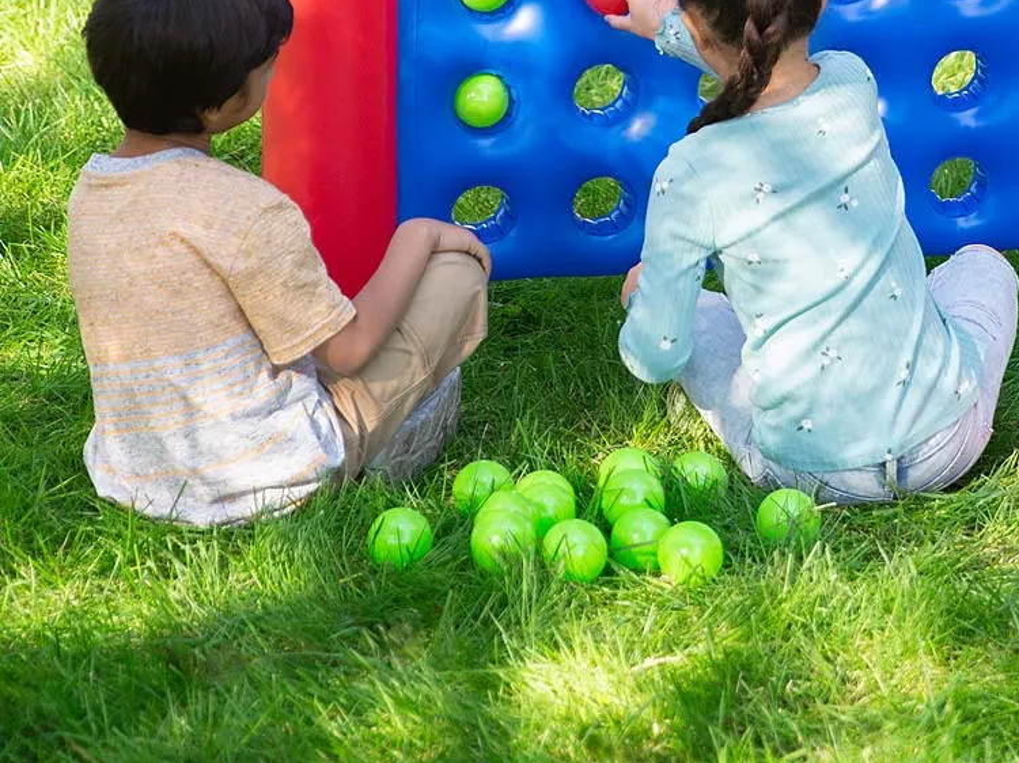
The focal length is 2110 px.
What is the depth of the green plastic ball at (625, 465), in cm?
325.4
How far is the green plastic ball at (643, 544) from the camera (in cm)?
302.5
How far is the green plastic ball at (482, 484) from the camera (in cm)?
319.9
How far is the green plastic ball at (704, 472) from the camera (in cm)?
323.8
